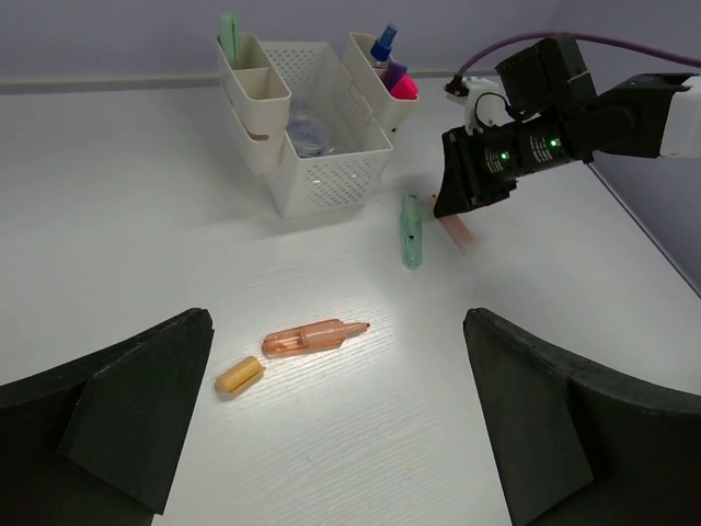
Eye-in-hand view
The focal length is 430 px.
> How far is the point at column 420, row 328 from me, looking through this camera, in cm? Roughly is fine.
49 centimetres
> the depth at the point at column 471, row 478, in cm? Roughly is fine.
42 centimetres
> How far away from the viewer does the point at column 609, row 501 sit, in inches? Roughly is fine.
3 inches
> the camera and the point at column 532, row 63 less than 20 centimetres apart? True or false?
false
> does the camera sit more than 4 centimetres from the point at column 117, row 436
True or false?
true
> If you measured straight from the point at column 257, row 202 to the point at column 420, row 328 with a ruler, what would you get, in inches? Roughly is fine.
10 inches
